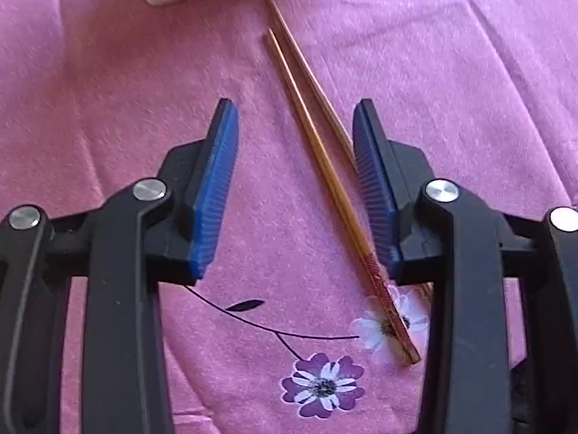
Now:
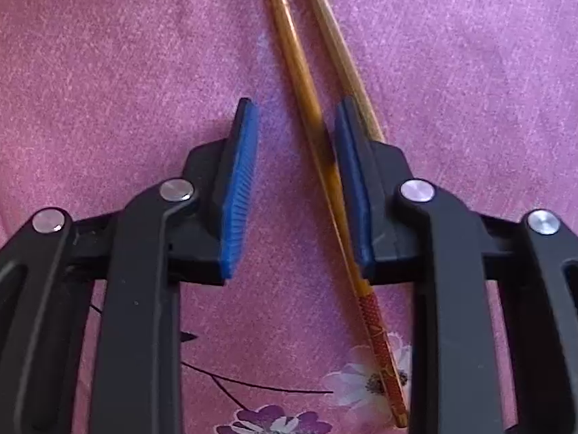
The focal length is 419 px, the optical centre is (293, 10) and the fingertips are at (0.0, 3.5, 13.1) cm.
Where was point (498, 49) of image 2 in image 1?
[424, 102]
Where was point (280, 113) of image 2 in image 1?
[300, 150]
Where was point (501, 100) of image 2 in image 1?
[431, 131]
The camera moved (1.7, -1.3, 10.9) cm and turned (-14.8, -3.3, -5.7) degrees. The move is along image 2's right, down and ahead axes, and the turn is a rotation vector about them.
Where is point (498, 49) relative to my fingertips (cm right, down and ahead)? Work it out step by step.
In image 1: (424, 102)
Lens distortion: too large to triangulate
Depth by eye ≈ 14.2 cm
Right of the camera ≈ 7.6 cm
Down from the camera ≈ 1.4 cm
Offset = (right, down, depth) - fingertips = (7.6, 1.4, 14.2) - (0.0, 3.5, 13.1) = (7.6, -2.1, 1.1) cm
If I closed now, would that point be between the fingertips? no
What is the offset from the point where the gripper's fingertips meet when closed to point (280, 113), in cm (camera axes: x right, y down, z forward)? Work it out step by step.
In image 1: (300, 150)
Lens distortion: too large to triangulate
Depth by eye ≈ 13.1 cm
Right of the camera = (x - centre x) · depth / focal length = (280 - 293) · 13.1 / 419 = -0.4 cm
Down from the camera = (y - centre y) · depth / focal length = (113 - 10) · 13.1 / 419 = 3.2 cm
Offset = (right, down, depth) - fingertips = (-0.4, 3.2, 13.1) - (0.0, 3.5, 13.1) = (-0.4, -0.3, 0.0) cm
If I closed now, would that point be between the fingertips? yes
